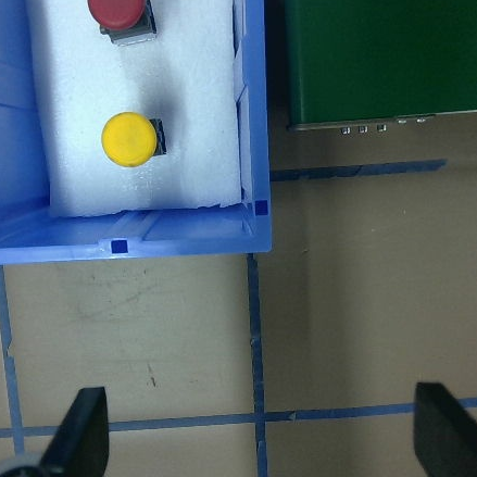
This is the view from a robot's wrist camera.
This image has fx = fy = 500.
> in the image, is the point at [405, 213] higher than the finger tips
Yes.
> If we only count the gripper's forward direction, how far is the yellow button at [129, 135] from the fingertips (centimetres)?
Roughly 20.4 centimetres.
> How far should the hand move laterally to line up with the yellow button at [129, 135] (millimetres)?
Left by 75 millimetres.
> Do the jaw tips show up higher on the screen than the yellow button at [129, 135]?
No.
